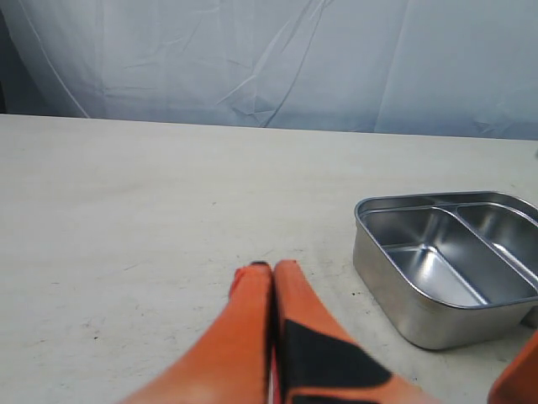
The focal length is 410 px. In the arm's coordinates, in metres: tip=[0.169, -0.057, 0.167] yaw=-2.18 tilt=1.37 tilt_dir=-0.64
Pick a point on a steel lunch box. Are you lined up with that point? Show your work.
Steel lunch box: at (420, 312)
Spot straight below the gripper: below the image
Gap right in the image ≈ 0.141 m
Gap up in the image ≈ 0.133 m
Image right, in the arm's axes = (cos(yaw), sin(yaw)) = (cos(-2.18), sin(-2.18)) = (-0.572, -0.820)
Image up, in the arm's axes = (-sin(yaw), cos(yaw)) = (0.820, -0.572)
Move = gap right * image right + gap up * image up = 0.141 * (-0.572, -0.820) + 0.133 * (0.820, -0.572) = (0.028, -0.192) m
Target = tip + move = (0.169, -0.057) + (0.028, -0.192) = (0.197, -0.249) m
Length of the move = sqrt(0.028^2 + (-0.192)^2) = 0.194 m
Lined up (within 0.02 m)? 0.194 >= 0.02, so no
